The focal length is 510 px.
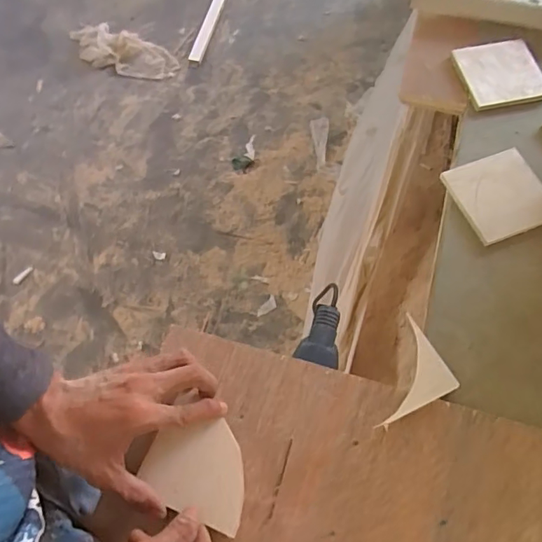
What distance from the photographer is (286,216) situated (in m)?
1.443

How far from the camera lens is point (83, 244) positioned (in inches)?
57.15

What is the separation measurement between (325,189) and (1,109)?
1.085 metres

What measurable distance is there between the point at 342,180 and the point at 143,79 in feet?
2.487

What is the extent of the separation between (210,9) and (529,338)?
5.216 ft

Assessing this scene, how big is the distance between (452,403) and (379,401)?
6.9cm

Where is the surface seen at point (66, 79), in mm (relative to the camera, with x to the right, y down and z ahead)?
(-670, -627, 1691)

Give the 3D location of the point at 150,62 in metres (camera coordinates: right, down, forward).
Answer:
(-0.393, -0.683, 1.678)

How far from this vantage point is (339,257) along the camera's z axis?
130.8 centimetres

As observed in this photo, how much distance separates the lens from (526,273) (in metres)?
0.531

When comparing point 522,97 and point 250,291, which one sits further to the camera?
point 250,291

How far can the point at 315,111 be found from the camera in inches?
62.45

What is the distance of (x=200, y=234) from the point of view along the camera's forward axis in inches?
57.99

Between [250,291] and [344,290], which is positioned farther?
[250,291]

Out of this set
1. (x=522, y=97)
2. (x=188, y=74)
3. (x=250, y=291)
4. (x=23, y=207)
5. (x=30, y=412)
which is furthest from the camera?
(x=188, y=74)

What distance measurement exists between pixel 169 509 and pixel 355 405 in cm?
18.8

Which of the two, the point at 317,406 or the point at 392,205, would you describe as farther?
the point at 392,205

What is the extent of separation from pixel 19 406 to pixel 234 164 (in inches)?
47.74

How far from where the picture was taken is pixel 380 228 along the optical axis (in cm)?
120.6

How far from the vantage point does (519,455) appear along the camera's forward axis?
45.0cm

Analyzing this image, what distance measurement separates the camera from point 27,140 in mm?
1601

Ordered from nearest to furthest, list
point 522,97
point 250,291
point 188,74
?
point 522,97, point 250,291, point 188,74

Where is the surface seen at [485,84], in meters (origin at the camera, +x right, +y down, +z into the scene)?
(0.261, -0.228, 0.617)
